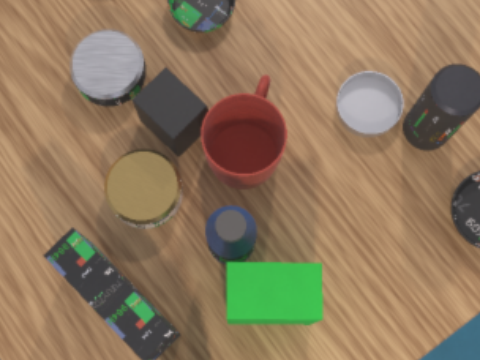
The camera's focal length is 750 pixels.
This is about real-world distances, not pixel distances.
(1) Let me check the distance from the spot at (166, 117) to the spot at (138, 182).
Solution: About 3.2 in.
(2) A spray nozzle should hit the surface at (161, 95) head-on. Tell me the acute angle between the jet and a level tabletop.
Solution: About 90°.
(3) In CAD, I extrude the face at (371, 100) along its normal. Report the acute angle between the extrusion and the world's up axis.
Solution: About 0°.
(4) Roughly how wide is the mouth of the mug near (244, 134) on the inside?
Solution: About 3.3 in.
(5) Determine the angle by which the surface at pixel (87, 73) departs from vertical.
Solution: About 90°.
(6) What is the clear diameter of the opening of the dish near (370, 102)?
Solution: About 2.8 in.
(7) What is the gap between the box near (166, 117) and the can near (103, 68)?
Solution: About 1.0 in.
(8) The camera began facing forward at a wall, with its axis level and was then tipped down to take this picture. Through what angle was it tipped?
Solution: About 77°.
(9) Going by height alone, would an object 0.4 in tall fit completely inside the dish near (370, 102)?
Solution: Yes.
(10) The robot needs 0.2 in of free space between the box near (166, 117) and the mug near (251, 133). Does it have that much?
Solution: Yes.
